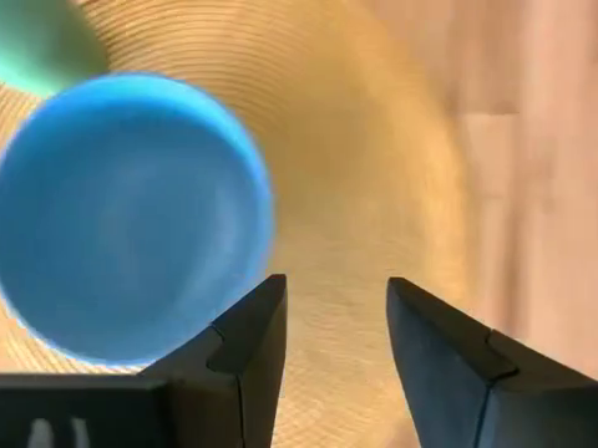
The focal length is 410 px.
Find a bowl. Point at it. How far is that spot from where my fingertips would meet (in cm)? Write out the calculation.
Where the fingertips would meet: at (345, 298), depth ≈ 11.0 cm
Bowl: at (125, 218), depth ≈ 25.1 cm
Forward = object depth - fingertip depth = 25.1 - 11.0 = 14.1 cm
Right of the fingertips ≈ -12.4 cm
Down from the fingertips ≈ -2.5 cm
Distance = sqrt(forward^2 + right^2 + down^2) = sqrt(14.1^2 + (-12.4)^2 + (-2.5)^2) = 18.9 cm
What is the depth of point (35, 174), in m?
0.22
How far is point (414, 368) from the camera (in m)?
0.09
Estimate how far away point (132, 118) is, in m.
0.23
